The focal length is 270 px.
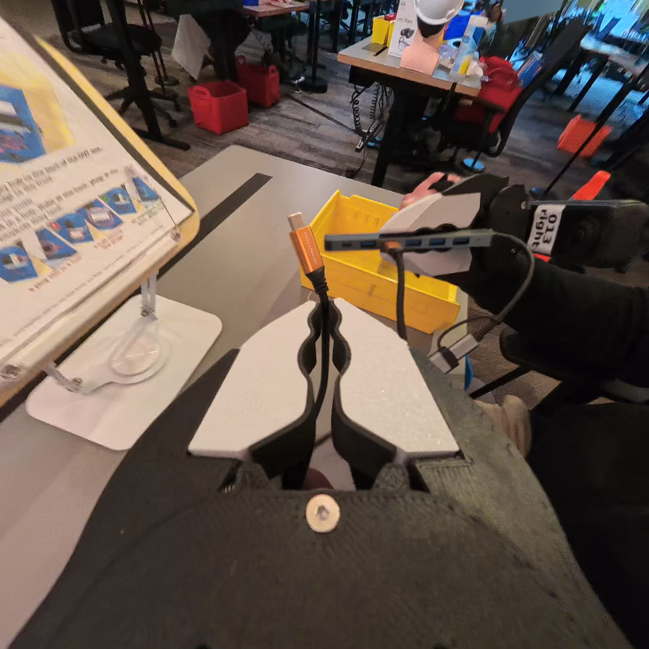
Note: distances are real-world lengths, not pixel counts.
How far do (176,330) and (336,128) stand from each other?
3209mm

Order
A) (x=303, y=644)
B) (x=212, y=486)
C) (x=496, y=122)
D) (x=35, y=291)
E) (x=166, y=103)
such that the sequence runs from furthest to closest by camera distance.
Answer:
(x=166, y=103)
(x=496, y=122)
(x=35, y=291)
(x=212, y=486)
(x=303, y=644)

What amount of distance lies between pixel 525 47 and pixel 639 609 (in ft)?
11.022

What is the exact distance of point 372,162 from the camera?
2502mm

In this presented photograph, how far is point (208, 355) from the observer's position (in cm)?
42.8

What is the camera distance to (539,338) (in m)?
0.386

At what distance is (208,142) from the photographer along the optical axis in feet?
7.603

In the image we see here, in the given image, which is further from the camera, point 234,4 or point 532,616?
point 234,4

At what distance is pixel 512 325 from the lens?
1.281 ft

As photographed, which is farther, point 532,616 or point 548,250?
point 548,250

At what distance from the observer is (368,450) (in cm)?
6.7

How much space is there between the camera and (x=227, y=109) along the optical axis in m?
2.351

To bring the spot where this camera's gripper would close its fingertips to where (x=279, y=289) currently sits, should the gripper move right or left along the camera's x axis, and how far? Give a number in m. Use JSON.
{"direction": "left", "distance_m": 0.088}

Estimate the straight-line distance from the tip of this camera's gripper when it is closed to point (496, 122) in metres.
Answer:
2.406

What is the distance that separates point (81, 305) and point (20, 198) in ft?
0.341

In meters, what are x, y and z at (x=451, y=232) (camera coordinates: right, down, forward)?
(0.106, -0.077, 0.226)

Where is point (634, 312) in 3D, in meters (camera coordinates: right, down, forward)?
(0.387, -0.015, 0.340)

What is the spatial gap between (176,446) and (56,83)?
0.408 metres

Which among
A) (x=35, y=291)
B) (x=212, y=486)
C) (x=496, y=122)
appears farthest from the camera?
(x=496, y=122)

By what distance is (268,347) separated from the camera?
3.72 inches

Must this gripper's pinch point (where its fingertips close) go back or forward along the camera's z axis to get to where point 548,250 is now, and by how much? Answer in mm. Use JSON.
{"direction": "forward", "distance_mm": 91}

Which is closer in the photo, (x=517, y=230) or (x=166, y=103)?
(x=517, y=230)

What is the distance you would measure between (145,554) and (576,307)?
46.2 cm

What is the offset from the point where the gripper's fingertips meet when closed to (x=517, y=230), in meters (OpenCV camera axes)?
(0.177, -0.076, 0.108)

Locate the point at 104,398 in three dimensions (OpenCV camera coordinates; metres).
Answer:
(-0.297, 0.099, 0.367)

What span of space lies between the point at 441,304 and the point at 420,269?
23.0 cm

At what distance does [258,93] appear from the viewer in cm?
285.9
